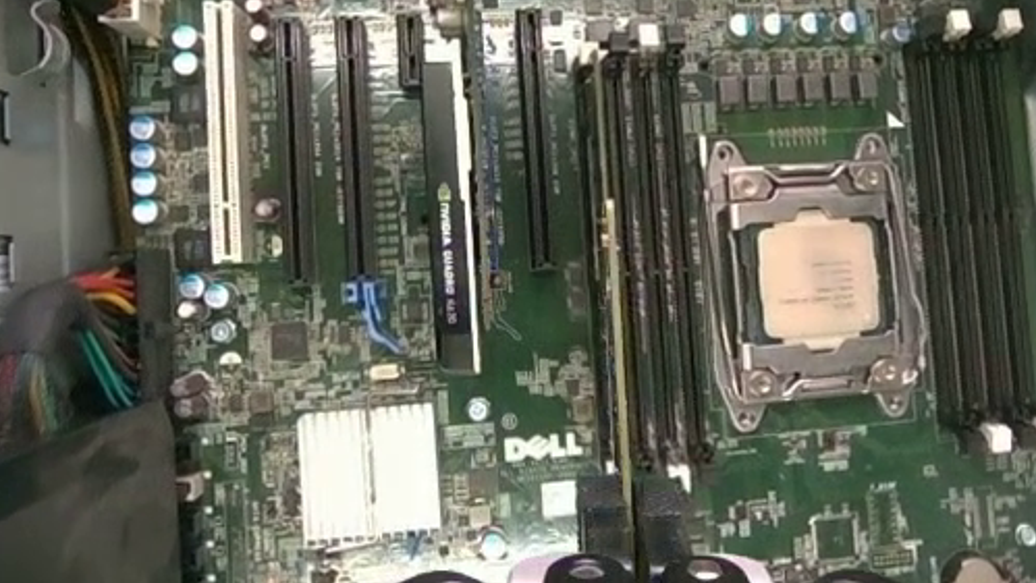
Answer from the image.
Give a pixel on a socket, and its distance along the optical axis in mm. x=812, y=279, 289 millimeters
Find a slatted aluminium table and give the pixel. I can't see the slatted aluminium table here.
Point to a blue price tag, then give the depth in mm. No blue price tag in view, so I can't say.
